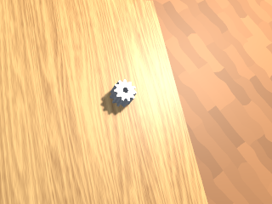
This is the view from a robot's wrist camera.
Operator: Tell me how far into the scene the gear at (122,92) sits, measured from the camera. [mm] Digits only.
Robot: 362
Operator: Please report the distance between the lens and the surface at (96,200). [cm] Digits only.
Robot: 32.3
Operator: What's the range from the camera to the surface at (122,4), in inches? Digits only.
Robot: 17.1
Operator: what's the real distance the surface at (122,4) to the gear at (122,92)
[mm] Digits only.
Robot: 136
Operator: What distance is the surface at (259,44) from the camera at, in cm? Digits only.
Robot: 49.1
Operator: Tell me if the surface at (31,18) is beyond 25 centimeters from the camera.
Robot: Yes
